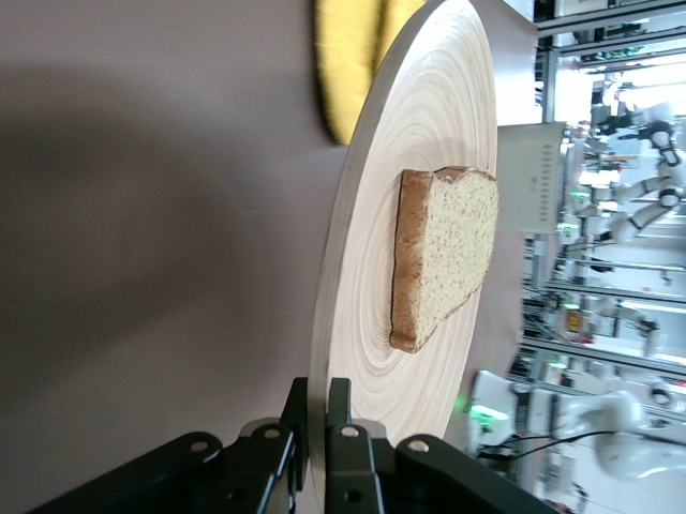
Please tell me whether point (286, 431) or point (103, 90) is farther from the camera.
point (103, 90)

Quick check: how far is point (103, 90) from point (376, 157)?
18.0 centimetres

Depth reading at point (334, 35)?
42.2 centimetres

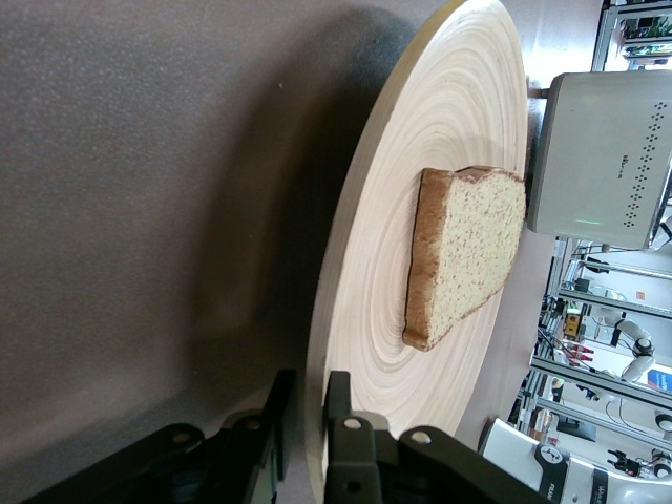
Please tell me whether point (565, 96) or point (70, 358) is farther from the camera.
point (565, 96)

Quick check: how far is point (505, 270) from point (58, 336)?
32.0 centimetres

Depth reading at point (561, 135)?
58.9 centimetres

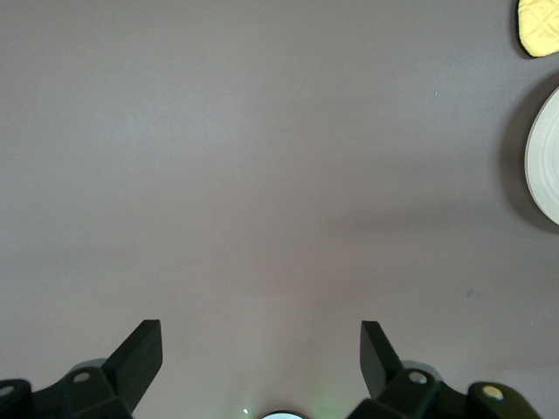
Quick check: how far is point (498, 102) from point (381, 192)?
24.6 centimetres

Depth reading at point (54, 154)?
62.0 centimetres

